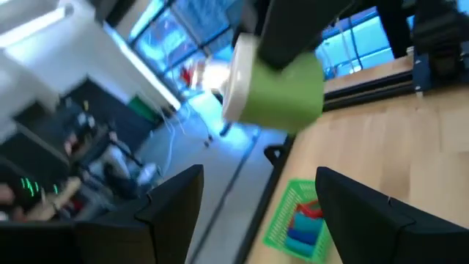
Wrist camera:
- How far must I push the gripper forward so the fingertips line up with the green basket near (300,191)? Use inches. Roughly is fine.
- 14 inches
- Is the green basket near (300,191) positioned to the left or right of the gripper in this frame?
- right
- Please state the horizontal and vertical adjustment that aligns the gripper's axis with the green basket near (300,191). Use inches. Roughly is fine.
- right: 5 inches, down: 10 inches
